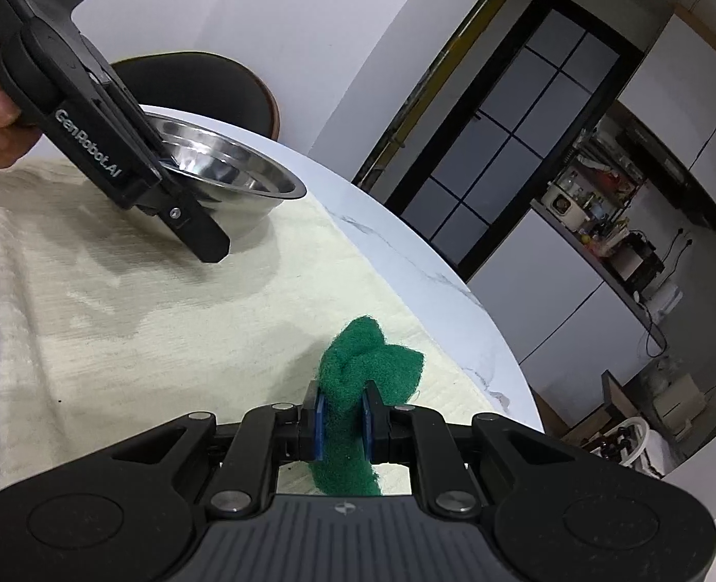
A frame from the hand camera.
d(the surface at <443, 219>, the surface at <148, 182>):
2392 mm
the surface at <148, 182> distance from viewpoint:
133 mm
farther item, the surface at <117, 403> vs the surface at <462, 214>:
The surface at <462, 214>
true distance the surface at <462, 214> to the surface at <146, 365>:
2365 mm
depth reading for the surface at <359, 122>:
728 mm
